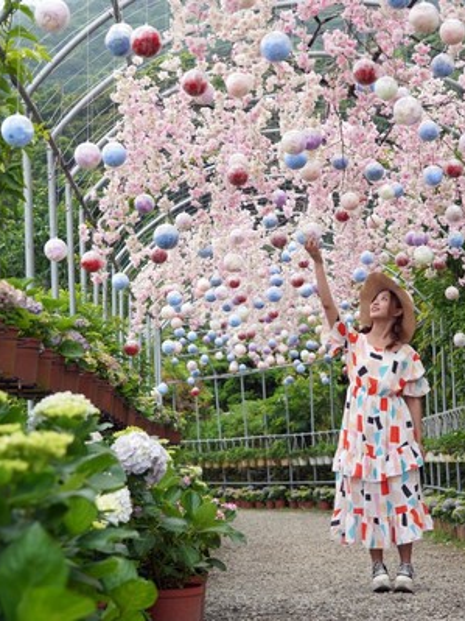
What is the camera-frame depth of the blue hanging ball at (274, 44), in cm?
478.5
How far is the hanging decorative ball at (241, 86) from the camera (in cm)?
507.0
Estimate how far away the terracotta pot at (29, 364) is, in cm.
406.6
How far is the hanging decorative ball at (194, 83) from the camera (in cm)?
493.4
